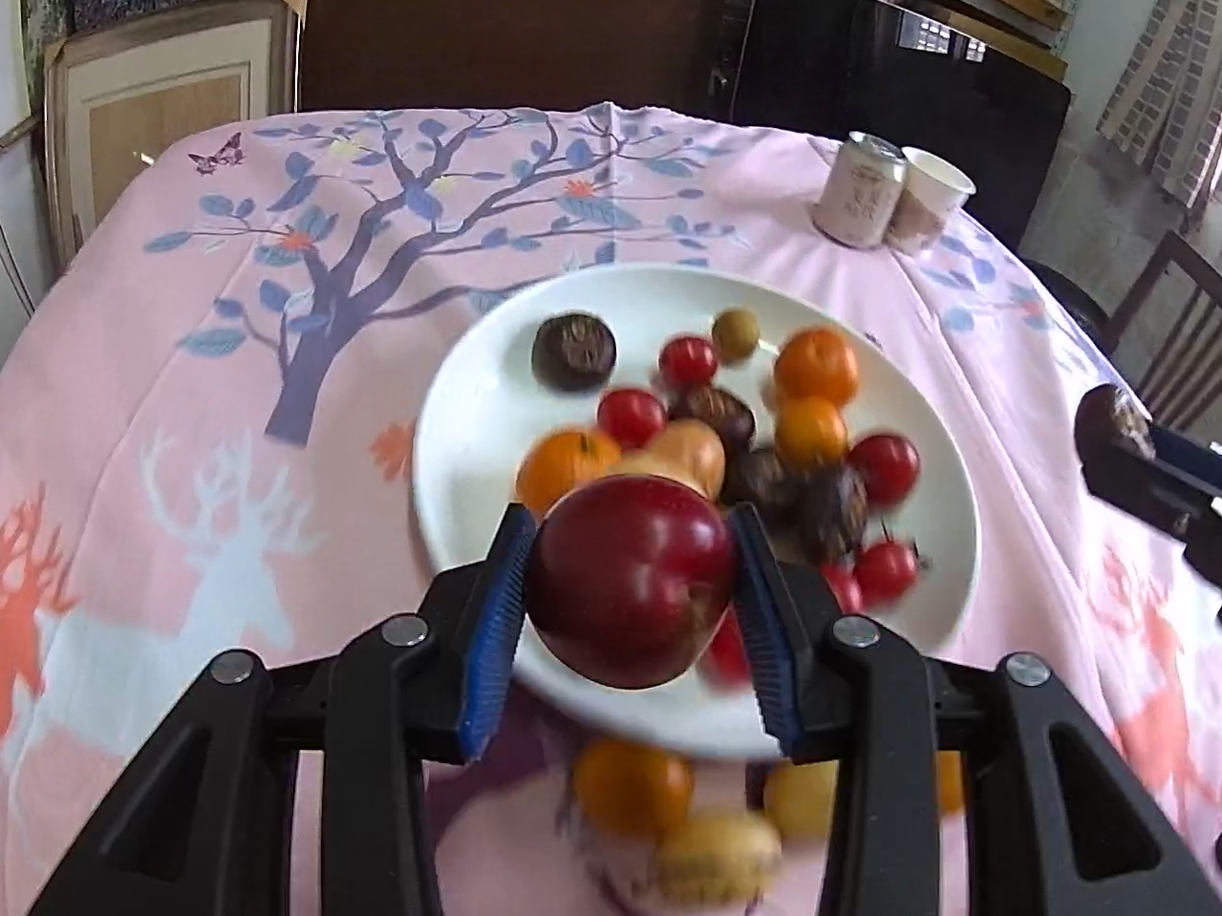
[request] How wide should I open the fingers to get around the dark red apple (inches)?
[reply] around 1.4 inches
[request] Could you estimate how far the white plate is from the camera (inches)?
[reply] around 10.2 inches
[request] What's the camera depth reading for the pale striped fruit (inches)?
[reply] around 5.2 inches
